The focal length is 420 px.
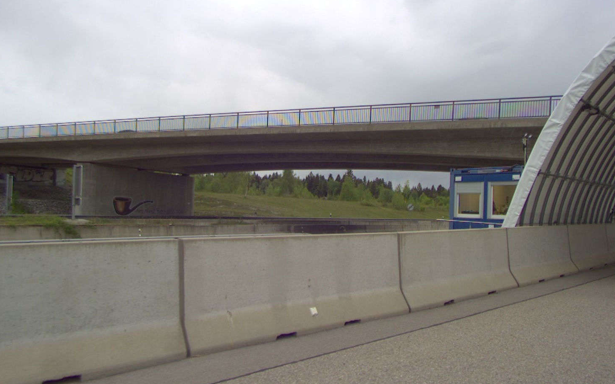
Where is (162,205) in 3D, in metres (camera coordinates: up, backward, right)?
(-1.41, -44.90, -16.11)

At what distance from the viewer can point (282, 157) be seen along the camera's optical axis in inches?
1479

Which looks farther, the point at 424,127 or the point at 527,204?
the point at 424,127

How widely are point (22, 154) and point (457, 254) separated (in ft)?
161

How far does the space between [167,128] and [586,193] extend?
28712mm

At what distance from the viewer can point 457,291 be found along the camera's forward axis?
7130mm

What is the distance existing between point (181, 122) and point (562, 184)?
90.5 ft

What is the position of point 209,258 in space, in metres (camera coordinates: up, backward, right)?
(-0.70, -4.42, -1.07)

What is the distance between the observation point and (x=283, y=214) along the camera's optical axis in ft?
210

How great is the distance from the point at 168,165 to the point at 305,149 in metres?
17.7

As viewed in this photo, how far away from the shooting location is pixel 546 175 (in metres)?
11.0

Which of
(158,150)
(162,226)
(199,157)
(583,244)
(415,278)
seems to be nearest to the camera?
(415,278)

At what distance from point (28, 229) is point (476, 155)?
26.0 meters

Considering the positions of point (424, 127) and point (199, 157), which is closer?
point (424, 127)

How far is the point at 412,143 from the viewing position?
2872cm

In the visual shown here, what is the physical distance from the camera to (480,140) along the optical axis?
1077 inches

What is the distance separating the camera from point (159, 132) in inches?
1328

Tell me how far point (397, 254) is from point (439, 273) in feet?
3.94

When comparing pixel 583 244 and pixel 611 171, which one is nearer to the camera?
pixel 583 244

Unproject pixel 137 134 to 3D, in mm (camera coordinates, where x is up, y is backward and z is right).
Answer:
(4745, -34492, -14482)

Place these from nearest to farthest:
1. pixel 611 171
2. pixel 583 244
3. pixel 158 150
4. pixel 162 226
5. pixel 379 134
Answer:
pixel 583 244, pixel 611 171, pixel 162 226, pixel 379 134, pixel 158 150

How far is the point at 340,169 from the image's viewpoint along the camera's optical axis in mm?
41749

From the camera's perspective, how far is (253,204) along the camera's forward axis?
67.9 m
